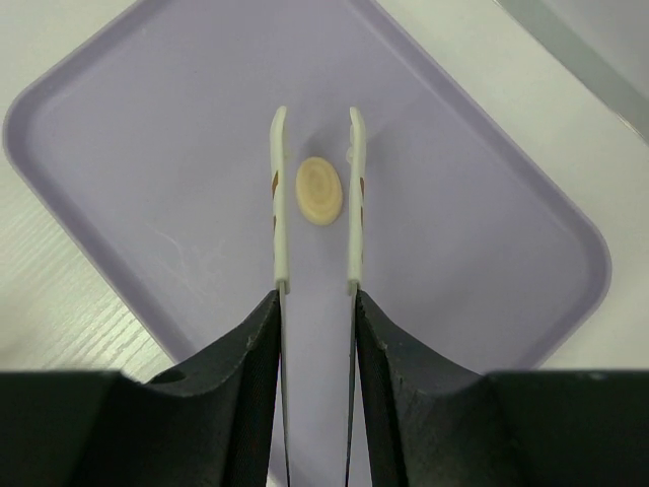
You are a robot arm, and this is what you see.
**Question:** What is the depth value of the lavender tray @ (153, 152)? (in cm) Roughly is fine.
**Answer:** It's 23 cm away.

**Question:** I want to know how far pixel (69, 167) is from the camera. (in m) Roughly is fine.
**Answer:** Its depth is about 0.23 m.

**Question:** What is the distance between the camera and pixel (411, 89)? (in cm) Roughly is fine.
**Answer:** I'd say 24 cm.

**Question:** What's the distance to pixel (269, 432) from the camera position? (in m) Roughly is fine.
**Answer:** 0.11 m, roughly.

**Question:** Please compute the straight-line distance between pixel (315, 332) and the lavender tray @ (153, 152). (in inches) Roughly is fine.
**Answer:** 6 in

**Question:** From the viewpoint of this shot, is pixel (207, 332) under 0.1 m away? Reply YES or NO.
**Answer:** NO

